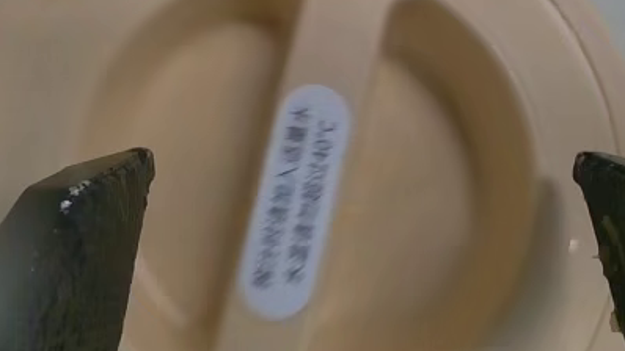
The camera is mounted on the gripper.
Q1. Considering only the vertical axis of the image, is the small white oval label at pixel [292, 215] down or up from the lid at pixel [365, 85]?
A1. down

Q2. Given a maximum jaw aperture of 3 cm, is the small white oval label at pixel [292, 215] narrow enough to be grasped between the jaws?
A2. yes

